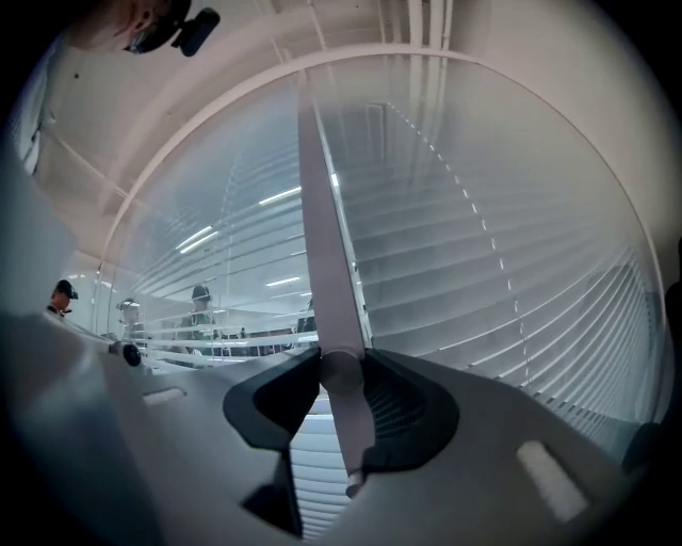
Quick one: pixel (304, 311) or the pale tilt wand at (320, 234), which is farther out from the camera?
pixel (304, 311)
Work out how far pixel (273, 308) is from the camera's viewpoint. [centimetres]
around 16.8 centimetres
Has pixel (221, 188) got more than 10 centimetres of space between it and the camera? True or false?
true
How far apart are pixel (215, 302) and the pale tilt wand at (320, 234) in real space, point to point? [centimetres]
around 18.1 centimetres
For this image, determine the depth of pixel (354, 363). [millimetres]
around 97 millimetres
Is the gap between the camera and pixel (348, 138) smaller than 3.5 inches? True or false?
false
